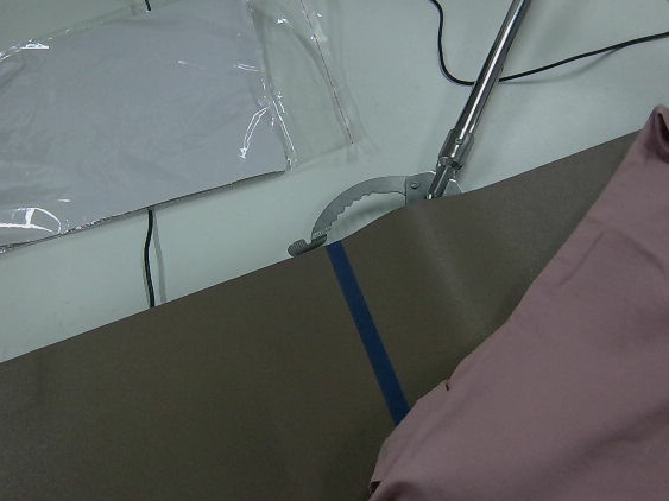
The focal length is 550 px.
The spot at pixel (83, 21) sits 0.665 metres from the camera.
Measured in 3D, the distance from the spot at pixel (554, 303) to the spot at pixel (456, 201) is 0.083 metres.
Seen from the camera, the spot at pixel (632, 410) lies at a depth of 0.272 metres.
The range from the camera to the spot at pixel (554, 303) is 0.304 metres.
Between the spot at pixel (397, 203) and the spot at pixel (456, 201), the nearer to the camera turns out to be the spot at pixel (456, 201).
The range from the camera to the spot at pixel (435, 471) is 0.263 metres.
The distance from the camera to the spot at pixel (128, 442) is 0.298 metres.
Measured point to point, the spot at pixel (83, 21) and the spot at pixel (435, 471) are 0.660 metres apart.
